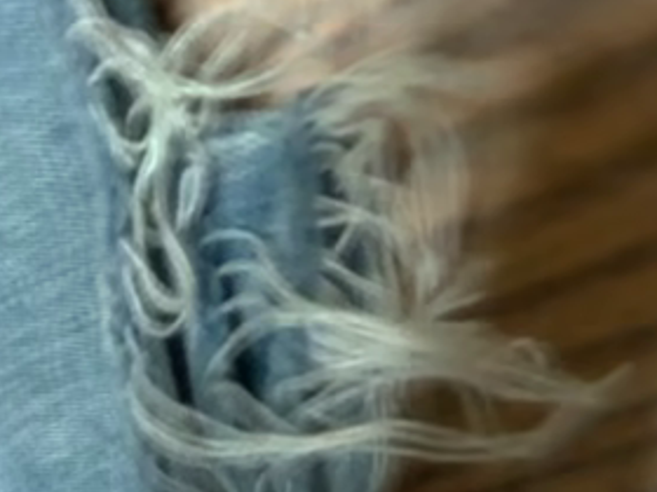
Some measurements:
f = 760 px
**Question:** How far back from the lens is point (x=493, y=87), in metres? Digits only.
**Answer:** 0.081

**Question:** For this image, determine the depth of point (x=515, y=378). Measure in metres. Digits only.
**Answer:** 0.086

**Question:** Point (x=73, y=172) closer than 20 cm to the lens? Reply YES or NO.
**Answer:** YES

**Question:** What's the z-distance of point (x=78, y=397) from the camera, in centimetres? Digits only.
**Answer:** 9.1

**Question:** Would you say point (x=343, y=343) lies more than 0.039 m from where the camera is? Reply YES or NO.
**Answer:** YES

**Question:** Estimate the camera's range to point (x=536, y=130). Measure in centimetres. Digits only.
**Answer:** 8.1

